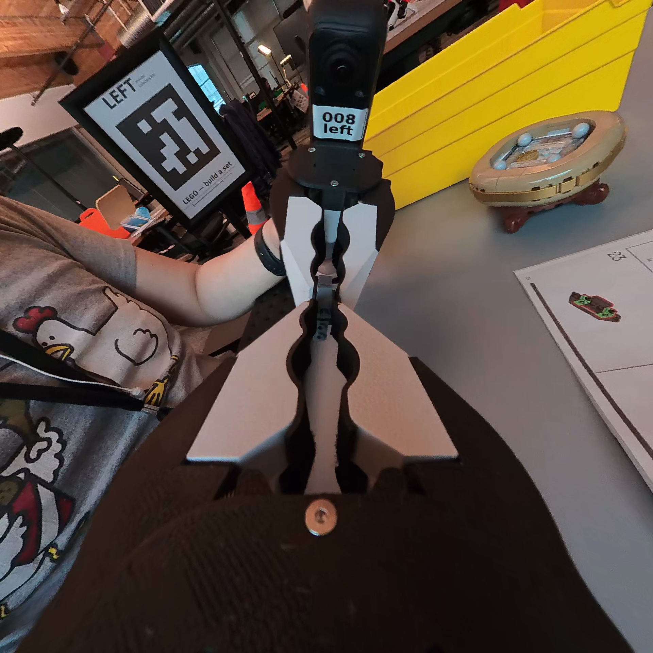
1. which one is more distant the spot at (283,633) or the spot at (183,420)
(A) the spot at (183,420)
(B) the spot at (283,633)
(A) the spot at (183,420)
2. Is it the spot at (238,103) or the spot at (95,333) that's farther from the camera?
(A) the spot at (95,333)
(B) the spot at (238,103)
(B) the spot at (238,103)
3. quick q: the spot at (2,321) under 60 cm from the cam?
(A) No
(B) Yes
(B) Yes
